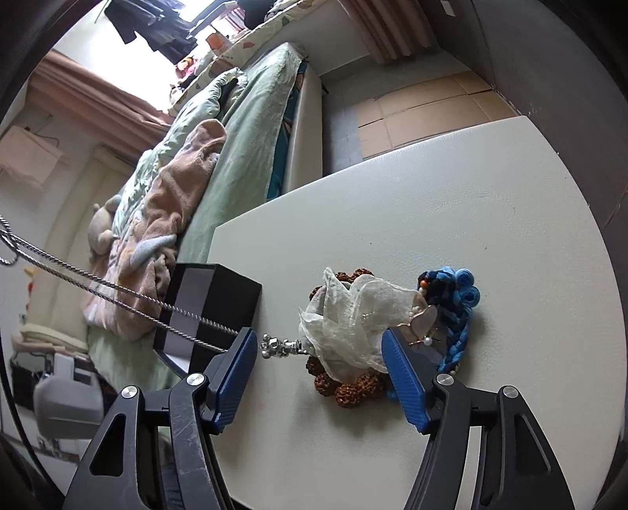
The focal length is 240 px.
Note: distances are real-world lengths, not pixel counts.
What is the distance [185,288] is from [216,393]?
0.742ft

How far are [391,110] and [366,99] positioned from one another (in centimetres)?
22.2

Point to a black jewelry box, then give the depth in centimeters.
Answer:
(212, 306), 19.7 centimeters

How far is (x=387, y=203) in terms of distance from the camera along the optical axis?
19.5 centimetres

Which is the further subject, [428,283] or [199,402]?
[428,283]

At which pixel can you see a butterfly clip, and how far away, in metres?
(422, 321), 0.132 metres

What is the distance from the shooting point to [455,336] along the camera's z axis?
0.401ft

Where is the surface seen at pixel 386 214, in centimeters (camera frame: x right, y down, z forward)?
(5.7, -4.7, 19.3)

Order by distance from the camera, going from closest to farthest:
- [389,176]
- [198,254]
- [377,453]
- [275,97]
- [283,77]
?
[377,453] < [389,176] < [198,254] < [275,97] < [283,77]

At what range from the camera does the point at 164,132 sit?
55.44 inches

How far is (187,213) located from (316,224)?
0.332m

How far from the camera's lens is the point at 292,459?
0.155 m

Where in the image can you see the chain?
(117,288)

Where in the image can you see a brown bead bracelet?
(345,386)

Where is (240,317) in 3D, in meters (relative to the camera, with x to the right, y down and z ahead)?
(-0.075, 0.046, 0.224)

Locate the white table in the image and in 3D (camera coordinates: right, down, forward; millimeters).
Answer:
(451, 204), at (102, -50, 161)

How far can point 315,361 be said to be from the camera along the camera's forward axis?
164 millimetres

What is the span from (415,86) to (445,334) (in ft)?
4.026

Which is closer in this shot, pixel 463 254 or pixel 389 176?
pixel 463 254

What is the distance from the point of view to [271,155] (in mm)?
539

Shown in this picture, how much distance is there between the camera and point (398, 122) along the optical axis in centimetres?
81.9

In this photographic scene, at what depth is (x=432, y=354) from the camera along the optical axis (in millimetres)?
130
